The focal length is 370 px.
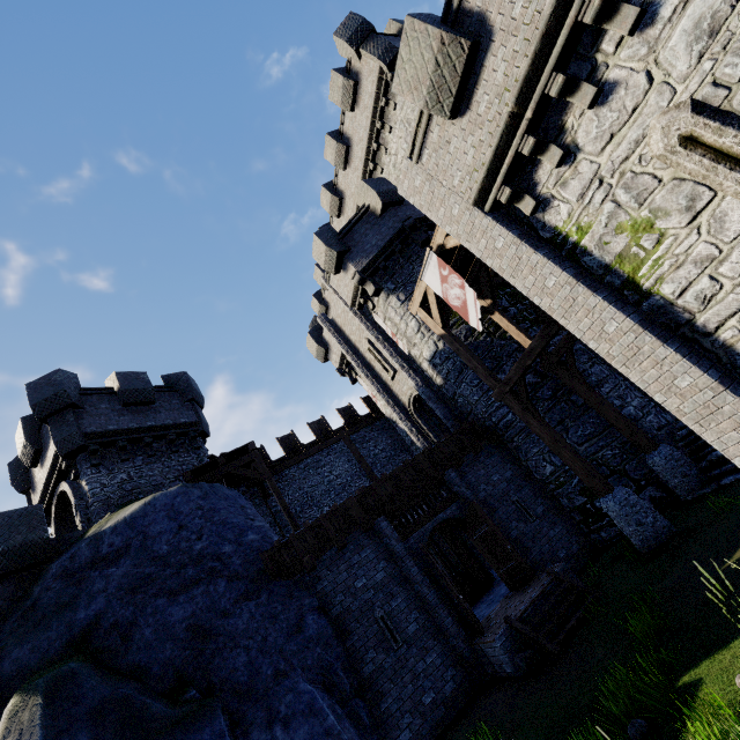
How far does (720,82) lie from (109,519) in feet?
58.4

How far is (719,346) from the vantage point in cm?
638

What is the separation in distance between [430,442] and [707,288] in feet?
43.5

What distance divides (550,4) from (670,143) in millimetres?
3045

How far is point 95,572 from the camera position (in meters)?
10.1

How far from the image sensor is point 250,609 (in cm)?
910

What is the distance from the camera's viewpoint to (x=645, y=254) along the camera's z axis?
266 inches

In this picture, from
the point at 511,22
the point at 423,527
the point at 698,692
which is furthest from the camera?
the point at 423,527

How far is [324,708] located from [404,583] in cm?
367

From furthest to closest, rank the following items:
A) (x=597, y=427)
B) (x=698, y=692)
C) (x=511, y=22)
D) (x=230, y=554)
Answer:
1. (x=597, y=427)
2. (x=230, y=554)
3. (x=511, y=22)
4. (x=698, y=692)

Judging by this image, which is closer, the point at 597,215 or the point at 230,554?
the point at 597,215

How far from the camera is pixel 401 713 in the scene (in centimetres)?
885

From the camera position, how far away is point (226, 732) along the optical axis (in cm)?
681

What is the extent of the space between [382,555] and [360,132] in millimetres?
20341

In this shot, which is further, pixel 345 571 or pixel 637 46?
pixel 345 571

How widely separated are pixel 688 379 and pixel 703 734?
195 inches

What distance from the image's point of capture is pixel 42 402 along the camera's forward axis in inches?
573

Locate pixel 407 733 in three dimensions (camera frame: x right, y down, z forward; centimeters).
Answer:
(88, 851, 866)

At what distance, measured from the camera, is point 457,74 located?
7.59 m

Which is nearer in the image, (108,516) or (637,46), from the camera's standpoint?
(637,46)

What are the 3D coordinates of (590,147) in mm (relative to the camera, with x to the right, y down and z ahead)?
(4088, -4131, 6867)

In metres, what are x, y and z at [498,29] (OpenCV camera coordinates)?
(2.42, -6.39, 6.95)

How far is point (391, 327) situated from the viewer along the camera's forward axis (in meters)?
17.7
